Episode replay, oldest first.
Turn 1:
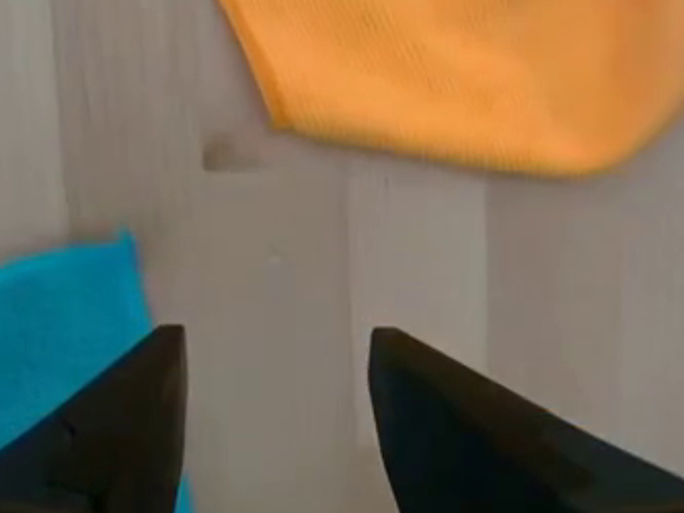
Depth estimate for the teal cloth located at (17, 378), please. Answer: Close to 0.198 meters.
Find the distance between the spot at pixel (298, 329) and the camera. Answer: 0.229 meters from the camera.
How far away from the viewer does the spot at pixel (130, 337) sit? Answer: Roughly 0.213 meters from the viewpoint.
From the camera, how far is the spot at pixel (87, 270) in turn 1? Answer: Roughly 0.208 meters from the viewpoint.
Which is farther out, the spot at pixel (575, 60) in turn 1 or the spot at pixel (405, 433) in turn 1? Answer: Looks like the spot at pixel (575, 60) in turn 1.
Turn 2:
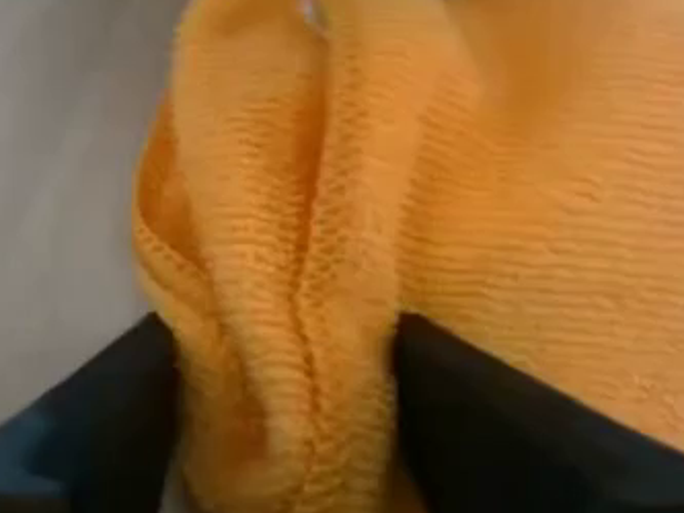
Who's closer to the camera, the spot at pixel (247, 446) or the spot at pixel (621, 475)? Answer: That's the spot at pixel (621, 475).
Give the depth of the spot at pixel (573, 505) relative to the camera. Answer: It's about 0.066 meters away.
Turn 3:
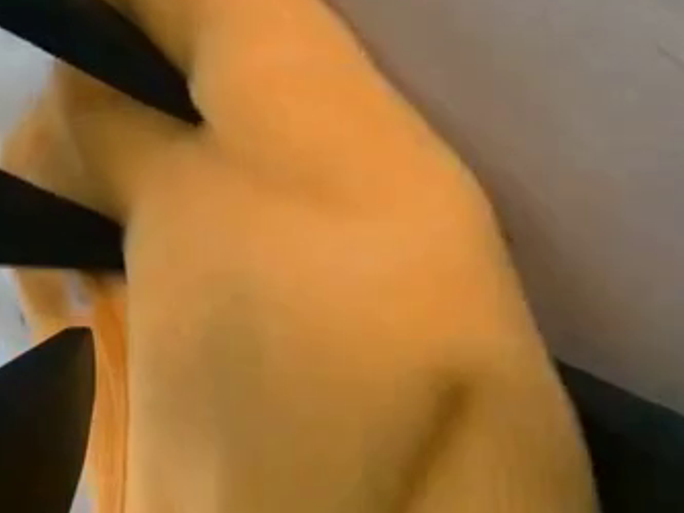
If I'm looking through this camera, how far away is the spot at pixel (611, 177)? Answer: Roughly 0.091 meters.
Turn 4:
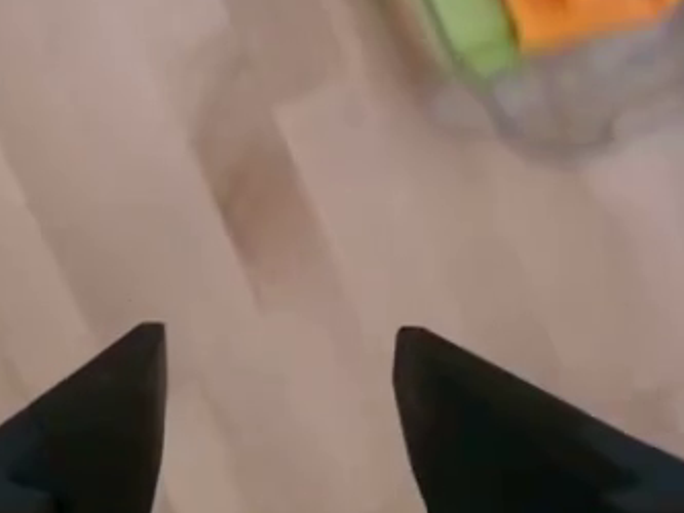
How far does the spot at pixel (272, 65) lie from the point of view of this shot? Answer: About 0.349 meters from the camera.
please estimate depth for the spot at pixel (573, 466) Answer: It's 0.067 meters away.
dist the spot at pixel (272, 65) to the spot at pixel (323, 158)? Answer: Looks like 0.057 meters.
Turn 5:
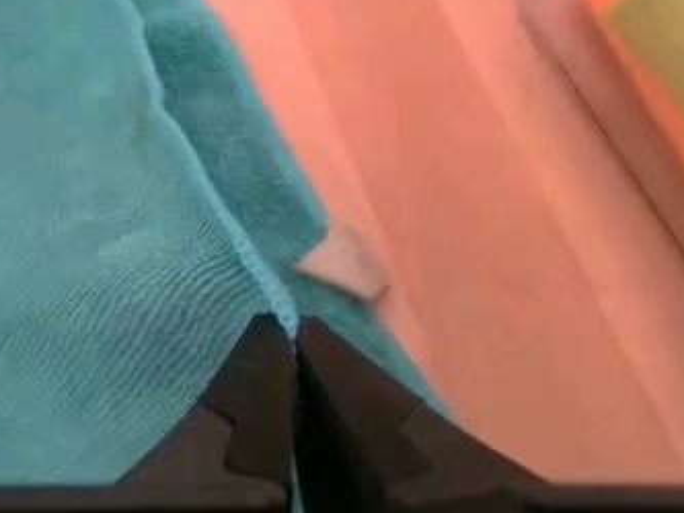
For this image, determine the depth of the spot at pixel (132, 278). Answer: Roughly 0.164 meters from the viewpoint.
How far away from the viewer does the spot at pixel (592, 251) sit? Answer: 0.196 meters, roughly.
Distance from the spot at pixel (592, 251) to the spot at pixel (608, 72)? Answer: Straight line: 0.063 meters.
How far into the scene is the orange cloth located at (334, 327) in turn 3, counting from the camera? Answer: About 0.089 meters.
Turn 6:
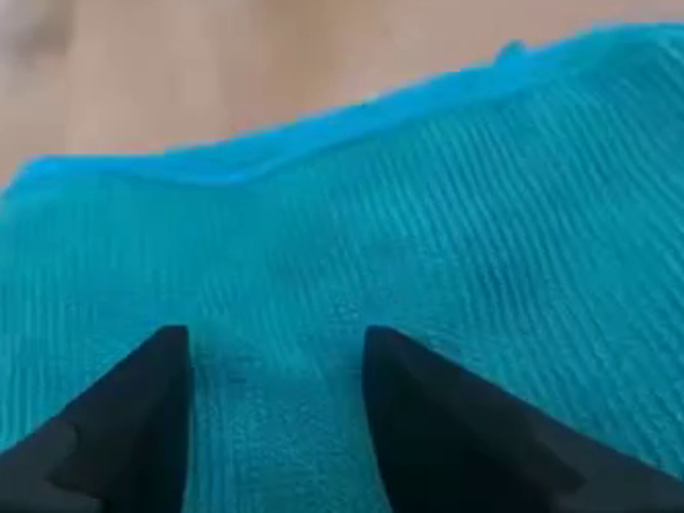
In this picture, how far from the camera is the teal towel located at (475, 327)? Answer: The depth is 0.117 meters.
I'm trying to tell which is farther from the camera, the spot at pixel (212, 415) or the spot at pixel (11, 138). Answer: The more distant is the spot at pixel (11, 138).
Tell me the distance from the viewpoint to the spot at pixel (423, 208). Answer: Roughly 0.133 meters.
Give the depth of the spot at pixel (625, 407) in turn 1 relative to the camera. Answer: Roughly 0.254 meters from the viewpoint.
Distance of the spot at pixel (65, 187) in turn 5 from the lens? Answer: Somewhere near 0.177 meters.
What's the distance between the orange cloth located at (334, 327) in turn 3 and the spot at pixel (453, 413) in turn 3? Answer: 0.018 meters or so.
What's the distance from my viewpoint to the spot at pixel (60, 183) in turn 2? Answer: Looks like 0.090 meters.
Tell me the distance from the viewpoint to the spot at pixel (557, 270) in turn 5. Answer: 0.193 meters.
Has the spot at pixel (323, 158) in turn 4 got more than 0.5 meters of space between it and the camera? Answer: no
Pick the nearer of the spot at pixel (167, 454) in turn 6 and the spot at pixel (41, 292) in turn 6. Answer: The spot at pixel (167, 454) in turn 6 is nearer.
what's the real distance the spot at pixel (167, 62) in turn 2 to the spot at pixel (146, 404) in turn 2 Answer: Looks like 0.052 meters.
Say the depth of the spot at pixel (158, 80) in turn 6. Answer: Somewhere near 0.189 meters.
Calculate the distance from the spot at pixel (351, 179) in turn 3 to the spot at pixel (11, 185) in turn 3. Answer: Around 0.082 meters, point to point.
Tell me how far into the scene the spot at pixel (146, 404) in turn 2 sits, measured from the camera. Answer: 0.083 meters or so.
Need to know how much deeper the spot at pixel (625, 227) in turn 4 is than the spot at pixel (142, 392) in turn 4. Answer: I'd say 0.313 meters.
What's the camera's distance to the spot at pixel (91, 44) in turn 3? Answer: The depth is 0.116 meters.
